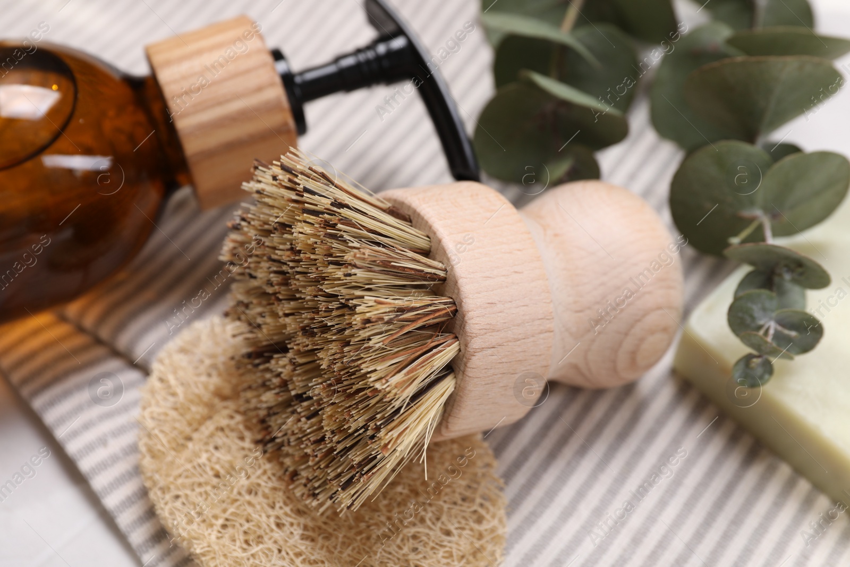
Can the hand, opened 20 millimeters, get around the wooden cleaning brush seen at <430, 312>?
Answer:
No
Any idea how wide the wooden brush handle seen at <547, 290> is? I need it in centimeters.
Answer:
Maybe 4.7 centimeters.
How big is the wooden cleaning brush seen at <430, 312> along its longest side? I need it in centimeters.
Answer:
Around 8.2 centimeters long.
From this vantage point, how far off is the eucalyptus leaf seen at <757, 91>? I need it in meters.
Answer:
Estimated at 0.222 meters.
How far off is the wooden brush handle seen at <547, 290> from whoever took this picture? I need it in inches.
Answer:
Looks like 7.3 inches.
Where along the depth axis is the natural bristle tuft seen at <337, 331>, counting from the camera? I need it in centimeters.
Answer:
It's about 18.6 centimeters away.
